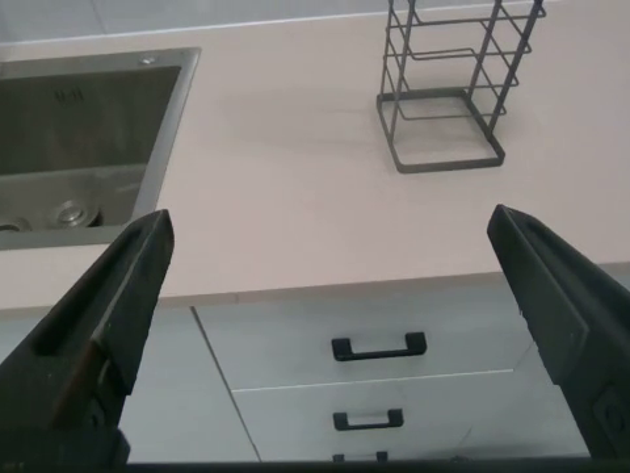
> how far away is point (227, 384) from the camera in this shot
Depth: 54 cm.
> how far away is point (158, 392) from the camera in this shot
Depth: 54 cm.
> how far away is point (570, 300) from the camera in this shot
Depth: 9 cm.
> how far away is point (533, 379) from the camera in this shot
Depth: 63 cm.
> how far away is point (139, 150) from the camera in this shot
Depth: 78 cm.
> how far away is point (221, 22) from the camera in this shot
Depth: 79 cm.
